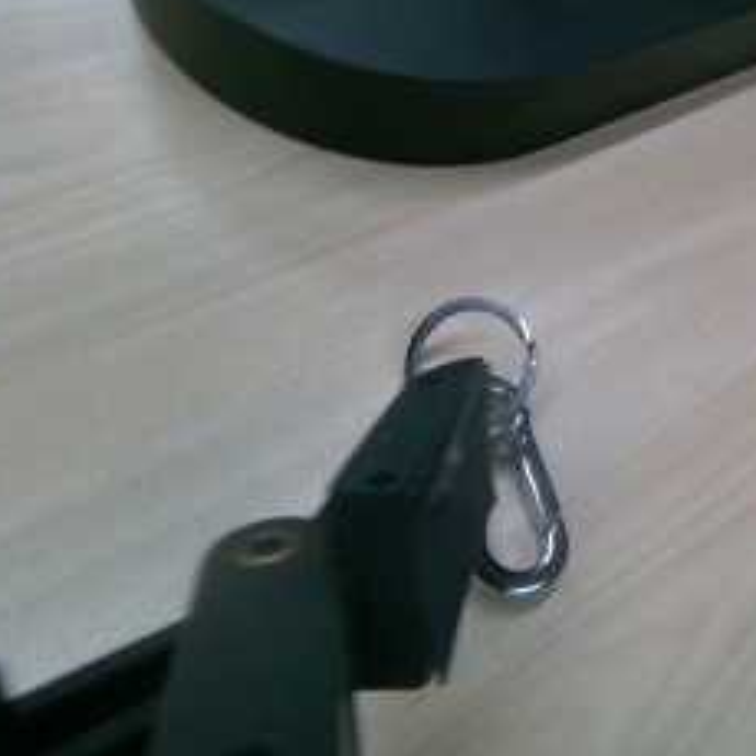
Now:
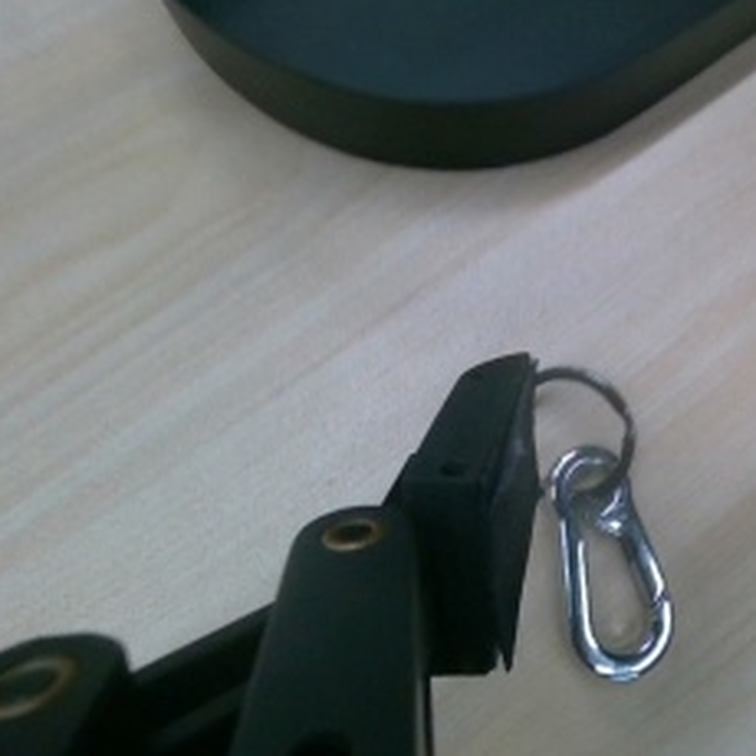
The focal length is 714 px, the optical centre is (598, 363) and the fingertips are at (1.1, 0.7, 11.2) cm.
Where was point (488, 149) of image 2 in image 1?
[416, 143]
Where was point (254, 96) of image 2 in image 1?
[205, 80]
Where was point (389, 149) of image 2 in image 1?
[327, 131]
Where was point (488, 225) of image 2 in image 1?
[409, 205]
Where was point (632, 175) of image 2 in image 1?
[540, 188]
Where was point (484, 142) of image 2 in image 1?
[413, 130]
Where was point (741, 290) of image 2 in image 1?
[633, 282]
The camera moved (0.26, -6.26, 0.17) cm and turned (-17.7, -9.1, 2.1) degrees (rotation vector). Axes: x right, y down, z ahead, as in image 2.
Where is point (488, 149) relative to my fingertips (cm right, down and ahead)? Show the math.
In image 1: (416, 143)
Lens distortion: small
Corrected for the turn = (416, 143) rotated by (17.7, 9.1, -2.1) degrees = (502, -116)
Parallax in y = -116 - 149 = -265 px
Pixels from centre = -116 - 363 = -479 px
Depth = (focal length · move down - pixels from centre · move ahead) / parallax = (714 · (-6.26) - (-479) · 0.17) / (-265) = (-4469.64 - (-81.43)) / (-265) = -4388.21 / (-265) = 16.6 cm
Right of the camera = (x - centre x) · depth / focal length = (488 - 598) · 16.6 / 714 = -2.6 cm
Down from the camera = (y - centre y) · depth / focal length = (149 - 363) · 16.6 / 714 = -5.0 cm
From the fingertips = (right, down, depth) - fingertips = (-2.6, -5.0, 16.6) - (1.1, 0.7, 11.2) = (-3.7, -5.7, 5.4) cm
Between the fingers? no
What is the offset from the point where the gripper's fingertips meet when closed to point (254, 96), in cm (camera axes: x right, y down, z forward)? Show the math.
In image 1: (205, 80)
Lens distortion: small
Corrected for the turn = (205, 80) rotated by (17.7, 9.1, -2.1) degrees = (271, -168)
Parallax in y = -168 - 96 = -264 px
Pixels from centre = -168 - 363 = -531 px
Depth = (focal length · move down - pixels from centre · move ahead) / parallax = (714 · (-6.26) - (-531) · 0.17) / (-264) = (-4469.64 - (-90.27)) / (-264) = -4379.37 / (-264) = 16.6 cm
Right of the camera = (x - centre x) · depth / focal length = (254 - 598) · 16.6 / 714 = -8.0 cm
Down from the camera = (y - centre y) · depth / focal length = (96 - 363) · 16.6 / 714 = -6.2 cm
From the fingertips = (right, down, depth) - fingertips = (-8.0, -6.2, 16.6) - (1.1, 0.7, 11.2) = (-9.1, -6.9, 5.4) cm
Between the fingers? no
